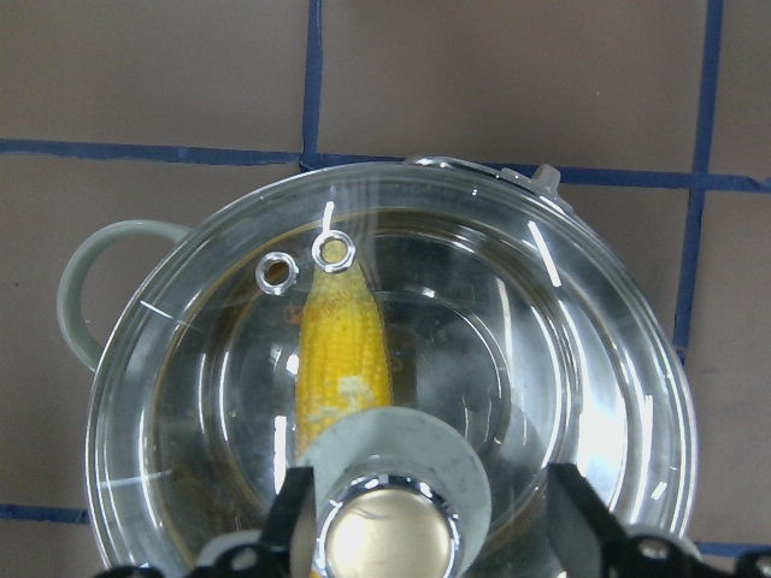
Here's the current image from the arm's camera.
Prompt: How should I move, left or right, to get my gripper in line with the corn @ [343, 378]?
Response: left

Prompt: How should I move, left or right, to get my gripper in line with the lid @ [346, 252]?
Response: left

Prompt: Vertical offset of the corn @ [343, 378] w.r.t. gripper axis, tool frame. [metres] Positive means up.
Response: 0.004

Prompt: In the direction the gripper is pointing, how far off is the corn @ [343, 378]? [metres]
Response: 0.106

Prompt: How far away along the pointing direction is the lid @ [346, 252] from the gripper fingertips? [metres]
Response: 0.094

